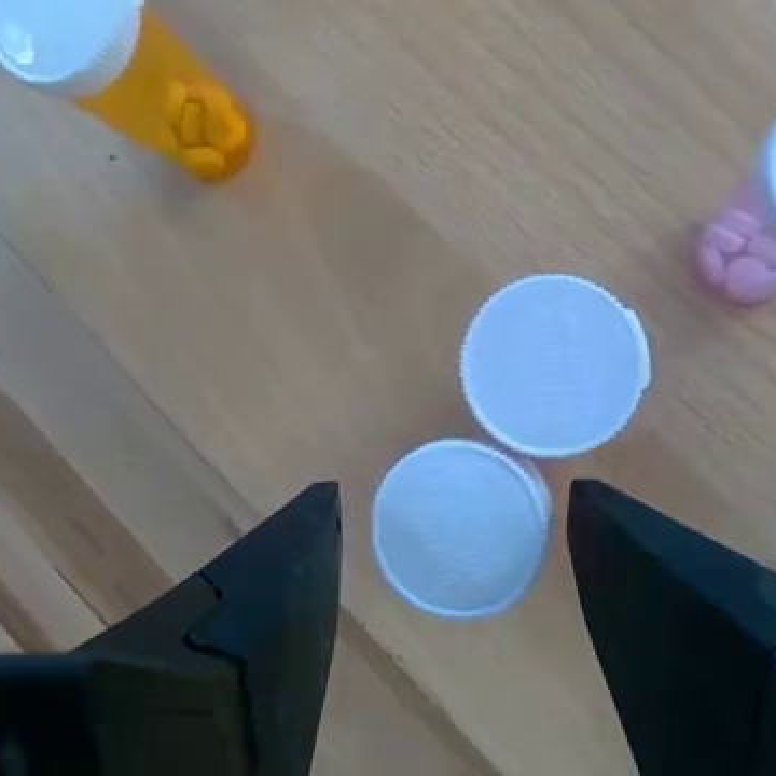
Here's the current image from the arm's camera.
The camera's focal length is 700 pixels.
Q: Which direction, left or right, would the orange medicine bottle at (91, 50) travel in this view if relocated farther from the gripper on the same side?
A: left
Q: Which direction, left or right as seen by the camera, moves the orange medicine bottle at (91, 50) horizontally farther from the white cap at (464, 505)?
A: left
